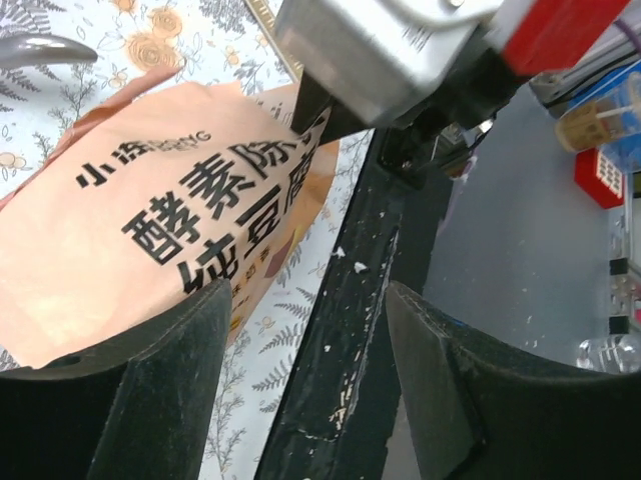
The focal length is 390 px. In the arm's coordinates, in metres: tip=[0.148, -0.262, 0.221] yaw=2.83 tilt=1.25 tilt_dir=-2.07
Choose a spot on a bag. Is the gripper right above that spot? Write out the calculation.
Bag: pixel (176, 189)
Going straight down, the gripper lands at: (189, 335)
Error right in the picture ≈ -0.050 m
Error up in the picture ≈ 0.038 m
Picture right, in the arm's axes = (cos(yaw), sin(yaw)) = (cos(2.83), sin(2.83)) = (-0.952, 0.307)
Picture up, in the arm's axes = (-sin(yaw), cos(yaw)) = (-0.307, -0.952)
Move = error right × picture right + error up × picture up = -0.050 × (-0.952, 0.307) + 0.038 × (-0.307, -0.952) = (0.036, -0.052) m
Target = tip + move = (0.148, -0.262) + (0.036, -0.052) = (0.184, -0.314) m
Distance to move = √(0.036² + (-0.052)²) = 0.063 m
Lined up (within 0.02 m)? 0.063 ≥ 0.02, so no
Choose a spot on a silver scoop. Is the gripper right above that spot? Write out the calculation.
Silver scoop: pixel (25, 49)
Going straight down, the gripper lands at: (189, 335)
Error right in the picture ≈ -0.141 m
Error up in the picture ≈ 0.177 m
Picture right, in the arm's axes = (cos(yaw), sin(yaw)) = (cos(2.83), sin(2.83)) = (-0.952, 0.307)
Picture up, in the arm's axes = (-sin(yaw), cos(yaw)) = (-0.307, -0.952)
Move = error right × picture right + error up × picture up = -0.141 × (-0.952, 0.307) + 0.177 × (-0.307, -0.952) = (0.080, -0.212) m
Target = tip + move = (0.148, -0.262) + (0.080, -0.212) = (0.228, -0.474) m
Distance to move = √(0.080² + (-0.212)²) = 0.227 m
Lined up (within 0.02 m)? 0.227 ≥ 0.02, so no
